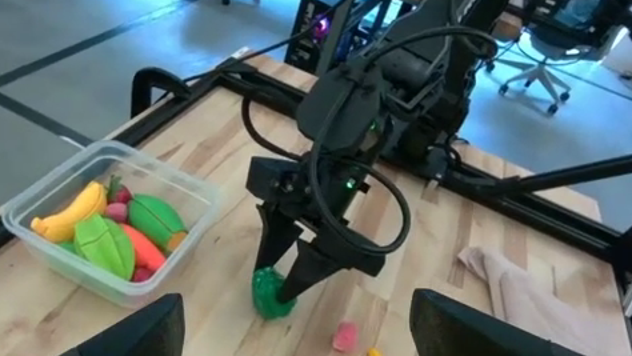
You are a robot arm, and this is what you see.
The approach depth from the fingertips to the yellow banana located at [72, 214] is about 13.6 inches.
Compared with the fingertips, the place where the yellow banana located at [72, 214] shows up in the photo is higher.
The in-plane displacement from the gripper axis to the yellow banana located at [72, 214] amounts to 8.2 inches to the left and 3.2 inches down.
